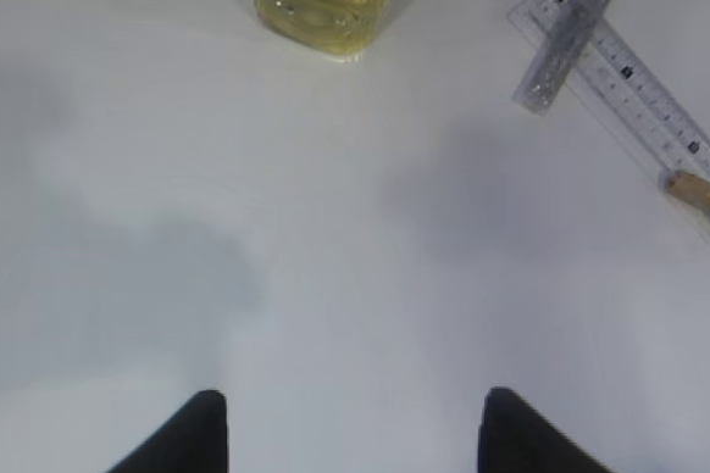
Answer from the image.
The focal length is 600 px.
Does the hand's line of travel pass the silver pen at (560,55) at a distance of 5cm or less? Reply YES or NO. NO
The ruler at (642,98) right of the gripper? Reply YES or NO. YES
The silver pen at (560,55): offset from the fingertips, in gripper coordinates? 10.9cm to the right, 6.5cm up and 23.1cm forward
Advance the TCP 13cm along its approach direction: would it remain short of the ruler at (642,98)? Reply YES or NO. YES
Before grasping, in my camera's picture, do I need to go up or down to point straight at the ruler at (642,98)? up
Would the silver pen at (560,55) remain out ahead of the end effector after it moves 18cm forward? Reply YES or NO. YES
